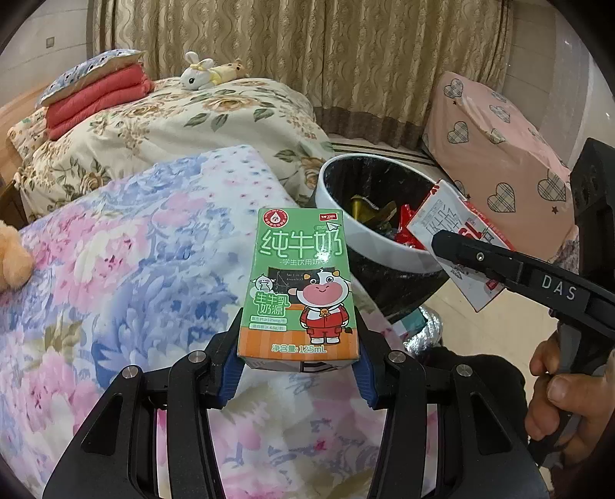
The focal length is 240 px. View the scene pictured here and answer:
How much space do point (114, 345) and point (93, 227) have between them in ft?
0.636

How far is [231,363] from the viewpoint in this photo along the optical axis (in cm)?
8.0

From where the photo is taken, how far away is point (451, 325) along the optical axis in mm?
702

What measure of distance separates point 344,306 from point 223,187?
26.1cm

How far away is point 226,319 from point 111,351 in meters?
0.110

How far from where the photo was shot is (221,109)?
0.580 m

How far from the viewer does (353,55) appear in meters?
1.230

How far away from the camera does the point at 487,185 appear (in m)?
1.058

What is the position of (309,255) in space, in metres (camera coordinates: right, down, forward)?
(0.006, 0.002, 0.112)

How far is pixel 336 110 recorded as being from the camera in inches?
62.23

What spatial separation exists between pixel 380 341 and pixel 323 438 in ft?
0.317

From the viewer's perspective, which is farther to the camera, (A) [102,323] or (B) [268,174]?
(B) [268,174]

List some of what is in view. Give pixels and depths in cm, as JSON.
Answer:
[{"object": "floral quilt", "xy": [115, 268], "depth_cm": 19.9}, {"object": "green carton", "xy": [298, 284], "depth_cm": 10.2}]

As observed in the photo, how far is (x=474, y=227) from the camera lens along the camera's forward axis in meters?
0.120

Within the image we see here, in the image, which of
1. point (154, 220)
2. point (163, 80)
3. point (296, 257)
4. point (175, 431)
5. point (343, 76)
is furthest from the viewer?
point (343, 76)

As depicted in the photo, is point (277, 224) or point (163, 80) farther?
point (163, 80)

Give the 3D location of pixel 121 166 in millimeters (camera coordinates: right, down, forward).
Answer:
(-582, -287, 594)

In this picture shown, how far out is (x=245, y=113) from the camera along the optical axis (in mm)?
581
